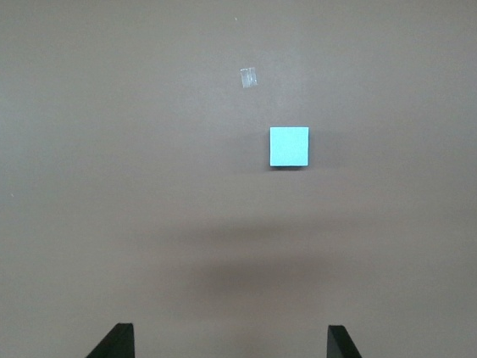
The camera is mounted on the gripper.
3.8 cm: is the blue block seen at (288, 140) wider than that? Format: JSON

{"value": true}

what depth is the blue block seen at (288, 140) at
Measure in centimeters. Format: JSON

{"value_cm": 52.4}

